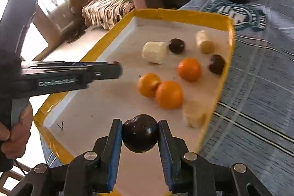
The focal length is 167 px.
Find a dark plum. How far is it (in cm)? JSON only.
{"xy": [140, 133], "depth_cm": 10.7}
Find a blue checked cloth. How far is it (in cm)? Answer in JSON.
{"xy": [276, 70], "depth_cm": 18.9}
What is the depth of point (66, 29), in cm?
277.8
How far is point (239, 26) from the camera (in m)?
0.280
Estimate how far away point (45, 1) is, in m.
2.351
